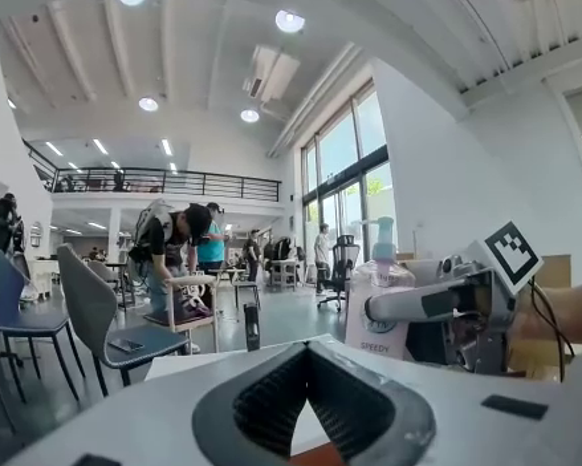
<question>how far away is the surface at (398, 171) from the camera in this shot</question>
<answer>about 263 cm</answer>
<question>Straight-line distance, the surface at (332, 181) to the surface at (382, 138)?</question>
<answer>about 153 cm</answer>
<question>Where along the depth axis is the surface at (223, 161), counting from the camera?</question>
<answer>about 619 cm</answer>
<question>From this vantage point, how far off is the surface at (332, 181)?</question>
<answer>about 454 cm</answer>
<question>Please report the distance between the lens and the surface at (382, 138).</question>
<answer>about 327 cm</answer>
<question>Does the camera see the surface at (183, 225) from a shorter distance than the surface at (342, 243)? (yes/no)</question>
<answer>yes</answer>
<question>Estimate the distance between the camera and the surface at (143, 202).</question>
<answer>about 487 cm</answer>
